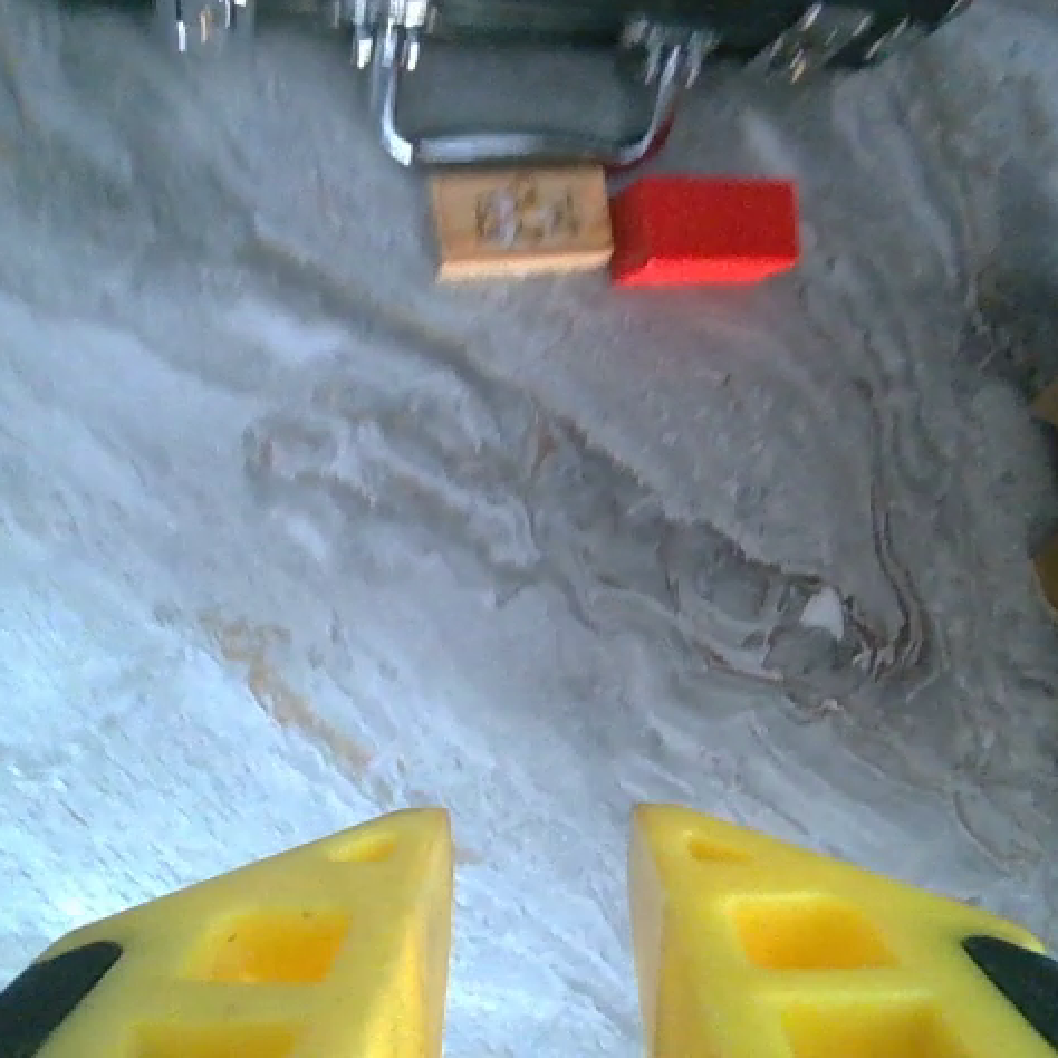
### To crop the wood block at (518,222) out of this picture while leaving the red block at (704,233) in, which edge, left or right, should the crop come from? Answer in JSON.
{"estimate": "left"}

### Tap the red block at (704,233) on its side nearest the wood block at (518,222). Does it scoot right or left as the camera sees it? Answer in JSON.
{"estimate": "right"}

